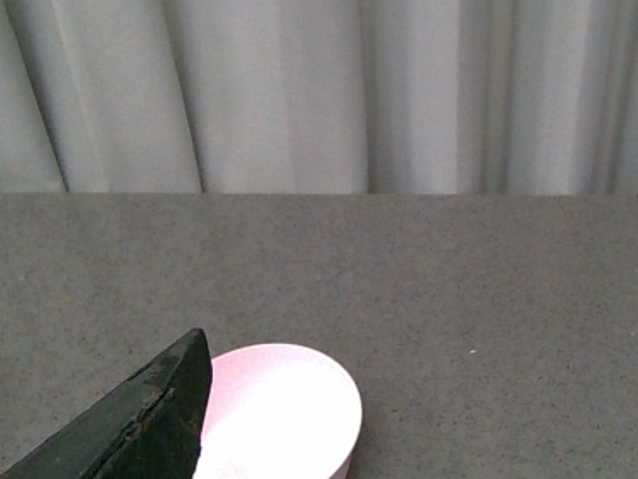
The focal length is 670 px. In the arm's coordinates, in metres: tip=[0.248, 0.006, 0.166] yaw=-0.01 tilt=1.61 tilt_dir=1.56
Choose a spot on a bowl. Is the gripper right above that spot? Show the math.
Bowl: at (274, 437)
Going straight down, the gripper lands: below the image
Gap right in the image: about -0.109 m
Gap up in the image: about 0.234 m
Image right, in the arm's axes = (cos(yaw), sin(yaw)) = (cos(-0.01), sin(-0.01)) = (1.000, -0.010)
Image up, in the arm's axes = (-sin(yaw), cos(yaw)) = (0.010, 1.000)
Move = gap right * image right + gap up * image up = -0.109 * (1.000, -0.010) + 0.234 * (0.010, 1.000) = (-0.107, 0.235) m
Target = tip + move = (0.248, 0.006) + (-0.107, 0.235) = (0.141, 0.241) m
Distance to move = sqrt((-0.107)^2 + 0.235^2) = 0.258 m
Lined up (within 0.02 m)? 0.258 >= 0.02, so no
